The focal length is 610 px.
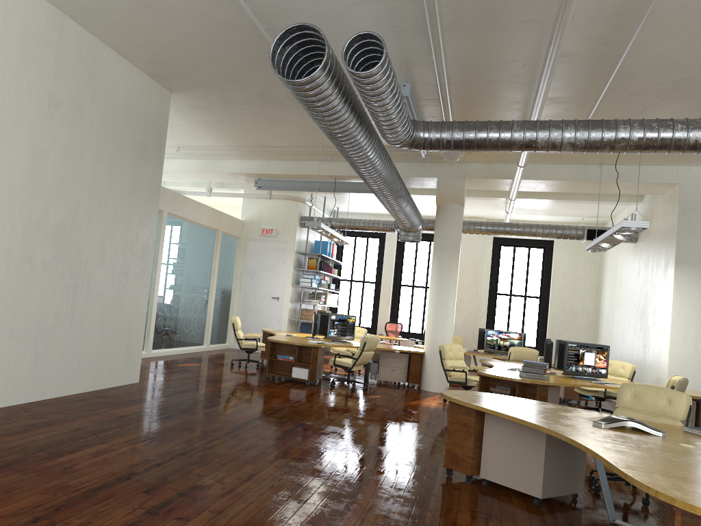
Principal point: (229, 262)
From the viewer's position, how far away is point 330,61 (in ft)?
17.2

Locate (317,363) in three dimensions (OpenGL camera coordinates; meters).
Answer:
(1.63, -1.86, -11.24)

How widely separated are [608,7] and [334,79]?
8.58 ft

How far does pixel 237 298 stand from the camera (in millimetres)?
16611

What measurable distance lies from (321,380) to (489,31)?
23.0ft

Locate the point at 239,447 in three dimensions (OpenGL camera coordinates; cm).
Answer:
(10, -178, -587)

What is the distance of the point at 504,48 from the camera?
21.7ft

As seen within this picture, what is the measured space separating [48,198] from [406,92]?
468cm

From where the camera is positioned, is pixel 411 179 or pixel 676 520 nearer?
pixel 676 520

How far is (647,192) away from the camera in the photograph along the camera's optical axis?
11151 mm

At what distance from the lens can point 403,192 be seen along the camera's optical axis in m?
10.4

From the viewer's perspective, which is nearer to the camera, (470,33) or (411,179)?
(470,33)

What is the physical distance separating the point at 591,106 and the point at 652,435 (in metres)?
5.06

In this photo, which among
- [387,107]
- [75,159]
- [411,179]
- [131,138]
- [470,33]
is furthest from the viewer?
[411,179]

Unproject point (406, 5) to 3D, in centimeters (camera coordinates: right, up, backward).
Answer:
(173, 251, -591)

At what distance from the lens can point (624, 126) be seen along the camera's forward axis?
20.5 feet

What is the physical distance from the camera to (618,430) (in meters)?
4.67

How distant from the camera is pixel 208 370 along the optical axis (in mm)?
11426

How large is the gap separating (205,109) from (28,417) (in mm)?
5824

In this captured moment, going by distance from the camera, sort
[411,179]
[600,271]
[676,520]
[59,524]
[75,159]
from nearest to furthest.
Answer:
1. [676,520]
2. [59,524]
3. [75,159]
4. [411,179]
5. [600,271]

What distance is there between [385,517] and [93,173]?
17.3ft

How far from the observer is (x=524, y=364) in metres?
8.58

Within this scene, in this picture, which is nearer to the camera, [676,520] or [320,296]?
[676,520]
